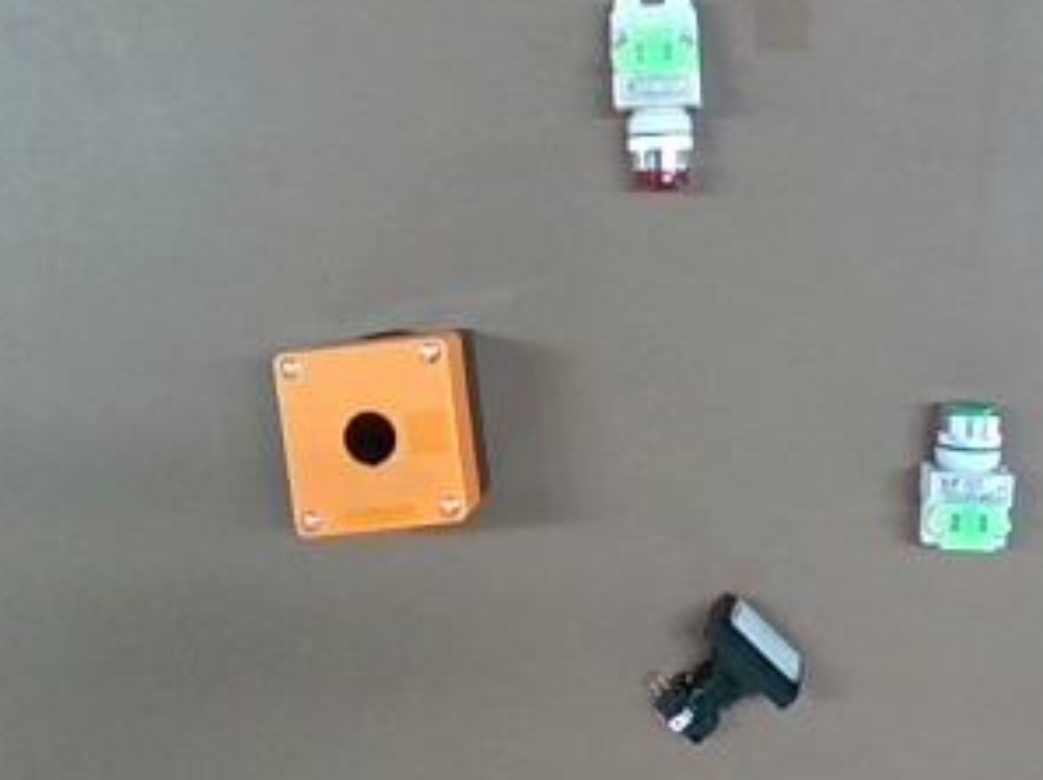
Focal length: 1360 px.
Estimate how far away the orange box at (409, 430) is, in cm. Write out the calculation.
Actual span ≈ 7.8 cm
Edge pixels: (286, 446), (477, 422)
Span in pixels = √((477 − 286)² + (446 − 422)²) = 193 px
Distance = focal length × actual span / span in pixels = 1360 × 7.8 / 193 = 55.0 cm
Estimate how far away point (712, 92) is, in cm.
60.3
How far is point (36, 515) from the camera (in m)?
0.618
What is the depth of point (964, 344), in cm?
61.4
